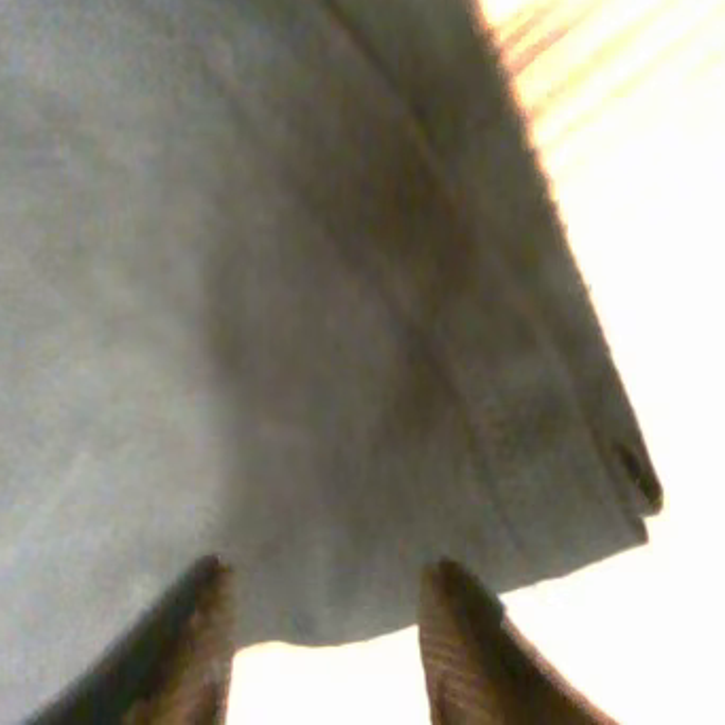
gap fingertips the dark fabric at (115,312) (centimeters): 6.8
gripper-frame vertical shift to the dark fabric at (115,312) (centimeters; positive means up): 2.1
